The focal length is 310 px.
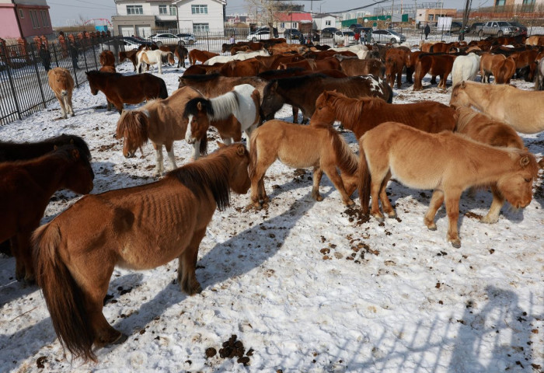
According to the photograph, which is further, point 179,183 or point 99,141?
point 99,141

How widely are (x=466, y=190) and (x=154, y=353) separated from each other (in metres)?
5.81

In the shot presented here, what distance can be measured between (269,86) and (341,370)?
23.4 feet

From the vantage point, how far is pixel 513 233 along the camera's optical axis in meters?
4.69

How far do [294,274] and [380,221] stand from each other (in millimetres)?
1908

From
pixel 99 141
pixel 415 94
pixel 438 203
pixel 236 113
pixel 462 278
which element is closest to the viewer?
pixel 462 278

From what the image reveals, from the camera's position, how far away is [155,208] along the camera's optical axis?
3.00 metres

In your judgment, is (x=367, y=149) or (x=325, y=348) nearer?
(x=325, y=348)

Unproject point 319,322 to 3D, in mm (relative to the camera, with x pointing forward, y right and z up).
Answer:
(3322, 504, -1462)

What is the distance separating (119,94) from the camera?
10000 millimetres

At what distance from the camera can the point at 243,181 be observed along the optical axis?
13.5 feet

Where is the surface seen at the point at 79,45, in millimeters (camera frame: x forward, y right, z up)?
(22094, -13713, 10056)

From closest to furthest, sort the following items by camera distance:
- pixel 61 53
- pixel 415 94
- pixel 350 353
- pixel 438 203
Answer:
pixel 350 353
pixel 438 203
pixel 415 94
pixel 61 53

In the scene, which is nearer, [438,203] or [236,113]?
[438,203]

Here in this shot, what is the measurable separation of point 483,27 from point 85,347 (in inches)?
1890

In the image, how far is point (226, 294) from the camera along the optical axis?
375cm

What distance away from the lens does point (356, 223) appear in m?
5.09

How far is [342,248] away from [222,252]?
69.1 inches

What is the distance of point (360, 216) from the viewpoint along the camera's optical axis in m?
5.23

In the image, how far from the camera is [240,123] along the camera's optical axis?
6801mm

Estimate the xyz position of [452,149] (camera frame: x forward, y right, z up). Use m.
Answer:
(4.29, 2.50, 0.51)

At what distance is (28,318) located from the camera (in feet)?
11.3

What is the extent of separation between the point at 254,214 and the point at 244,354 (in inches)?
107
